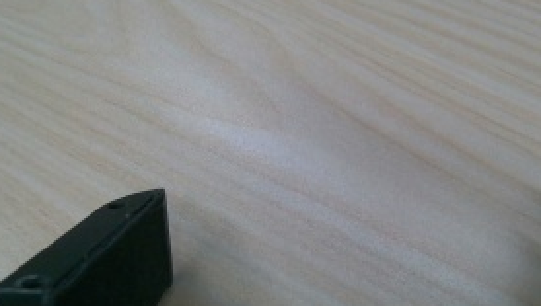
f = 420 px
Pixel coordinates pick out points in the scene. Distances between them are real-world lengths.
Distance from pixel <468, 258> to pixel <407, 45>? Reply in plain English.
They're about 68 mm apart.
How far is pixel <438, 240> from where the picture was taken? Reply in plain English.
Maybe 97 mm.
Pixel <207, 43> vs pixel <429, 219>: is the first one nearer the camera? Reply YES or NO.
NO
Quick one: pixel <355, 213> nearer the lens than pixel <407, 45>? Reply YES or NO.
YES
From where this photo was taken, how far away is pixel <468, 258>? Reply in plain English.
That's 94 mm.
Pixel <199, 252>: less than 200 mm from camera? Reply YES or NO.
YES
